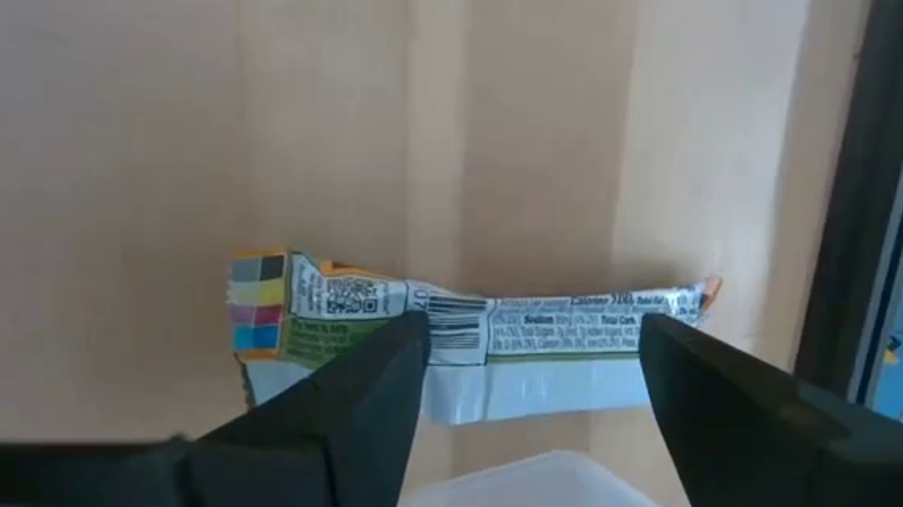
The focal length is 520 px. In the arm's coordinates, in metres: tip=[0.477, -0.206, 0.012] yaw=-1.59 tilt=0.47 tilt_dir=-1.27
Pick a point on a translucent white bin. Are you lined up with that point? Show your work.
Translucent white bin: pixel (550, 498)
Spot straight below the gripper: (500, 330)
Gap right in the image ≈ 0.025 m
Gap up in the image ≈ -0.063 m
Image right, in the arm's axes = (cos(yaw), sin(yaw)) = (cos(-1.59), sin(-1.59)) = (-0.019, -1.000)
Image up, in the arm's axes = (-sin(yaw), cos(yaw)) = (1.000, -0.019)
Move = gap right · image right + gap up · image up = 0.025 · (-0.019, -1.000) + (-0.063) · (1.000, -0.019) = (-0.063, -0.024) m
Target = tip + move = (0.477, -0.206) + (-0.063, -0.024) = (0.414, -0.230) m
Length of the move = √((-0.063)² + (-0.024)²) = 0.067 m
Lined up (within 0.02 m)? 0.067 ≥ 0.02, so no
